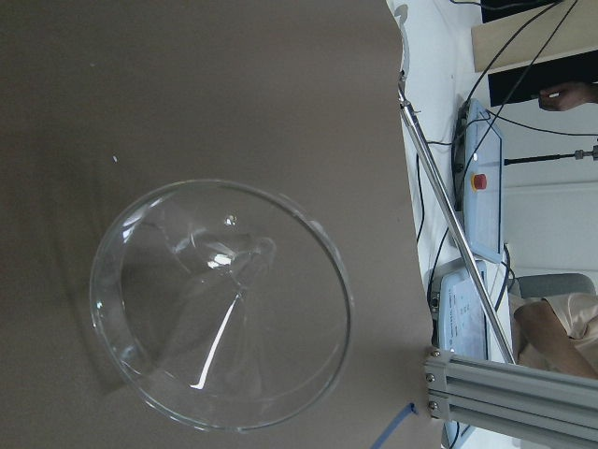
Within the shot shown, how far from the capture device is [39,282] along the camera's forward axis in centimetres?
18.1

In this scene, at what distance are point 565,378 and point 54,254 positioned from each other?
41.2 cm

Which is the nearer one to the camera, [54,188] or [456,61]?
[54,188]

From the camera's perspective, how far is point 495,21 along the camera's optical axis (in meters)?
0.865

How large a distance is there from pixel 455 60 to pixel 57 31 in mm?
784

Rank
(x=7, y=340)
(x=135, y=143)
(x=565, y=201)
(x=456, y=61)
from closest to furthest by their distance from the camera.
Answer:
1. (x=7, y=340)
2. (x=135, y=143)
3. (x=456, y=61)
4. (x=565, y=201)

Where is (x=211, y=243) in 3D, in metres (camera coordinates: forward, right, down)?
(0.251, -0.051, 0.010)

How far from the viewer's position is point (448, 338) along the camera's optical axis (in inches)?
27.76

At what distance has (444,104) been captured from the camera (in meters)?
0.776

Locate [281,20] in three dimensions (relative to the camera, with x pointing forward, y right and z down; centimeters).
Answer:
(30.1, -1.2, -14.3)

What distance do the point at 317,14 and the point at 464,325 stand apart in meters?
0.613

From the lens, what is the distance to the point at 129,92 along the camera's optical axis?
21.4cm

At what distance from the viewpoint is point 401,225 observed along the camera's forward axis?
43.0cm

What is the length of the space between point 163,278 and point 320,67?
0.204m

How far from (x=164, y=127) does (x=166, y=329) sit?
0.348 ft

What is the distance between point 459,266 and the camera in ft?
2.587

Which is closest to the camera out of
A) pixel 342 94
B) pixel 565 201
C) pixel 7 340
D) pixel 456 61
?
pixel 7 340

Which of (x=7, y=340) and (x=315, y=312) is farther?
(x=315, y=312)

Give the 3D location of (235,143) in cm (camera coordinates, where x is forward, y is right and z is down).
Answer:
(26.6, -3.9, -5.1)

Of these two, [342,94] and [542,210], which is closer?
[342,94]

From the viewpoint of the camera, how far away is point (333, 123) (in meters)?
0.346

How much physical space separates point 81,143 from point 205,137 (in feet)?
0.232

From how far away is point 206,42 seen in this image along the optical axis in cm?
25.1
